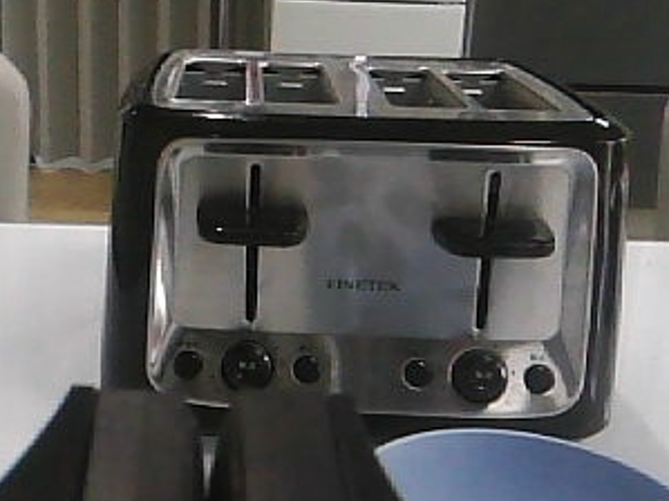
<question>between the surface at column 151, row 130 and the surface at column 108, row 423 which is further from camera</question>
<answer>The surface at column 151, row 130</answer>
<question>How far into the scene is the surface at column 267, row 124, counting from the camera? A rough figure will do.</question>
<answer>About 518 millimetres</answer>
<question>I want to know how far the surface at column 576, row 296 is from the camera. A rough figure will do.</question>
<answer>About 553 millimetres</answer>
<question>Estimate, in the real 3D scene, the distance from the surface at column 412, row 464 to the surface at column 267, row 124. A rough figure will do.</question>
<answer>About 170 millimetres</answer>
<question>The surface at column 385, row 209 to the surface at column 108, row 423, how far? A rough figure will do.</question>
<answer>About 431 millimetres</answer>
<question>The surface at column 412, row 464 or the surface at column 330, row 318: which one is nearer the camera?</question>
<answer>The surface at column 412, row 464</answer>
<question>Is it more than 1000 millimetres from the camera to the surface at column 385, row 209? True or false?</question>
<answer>False</answer>
